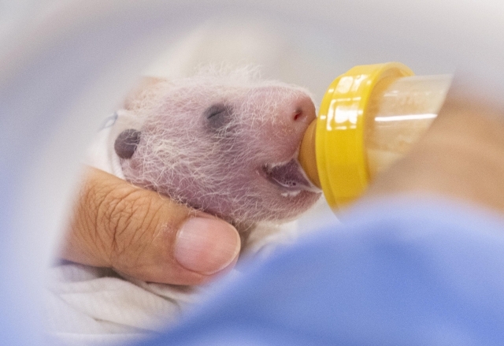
**Estimate the physical length of the yellow bottle cap from the picture.**
I'd put the yellow bottle cap at 4.0 cm.

**Tell me the distance between the camera and the yellow bottle cap.**
Roughly 18.9 cm.

**Find the depth of the baby bottle @ (367,125).**
Close to 19.2 cm.

